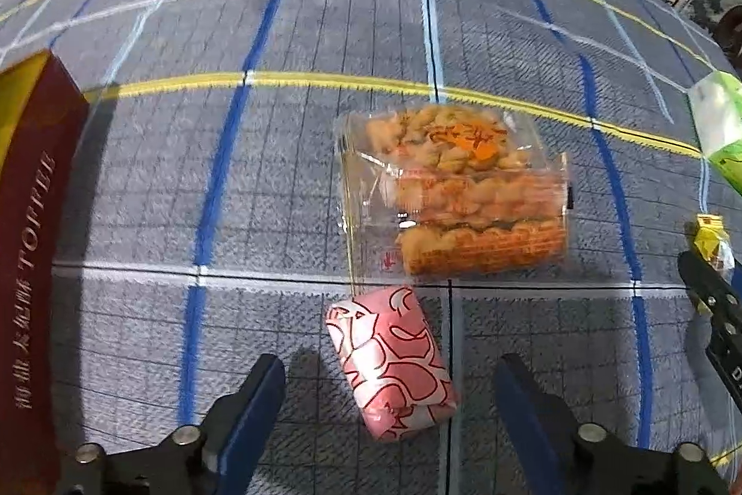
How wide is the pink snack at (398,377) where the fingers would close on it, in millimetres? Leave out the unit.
31
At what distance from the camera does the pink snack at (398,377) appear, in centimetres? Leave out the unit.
11.5
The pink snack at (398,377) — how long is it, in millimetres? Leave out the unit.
50
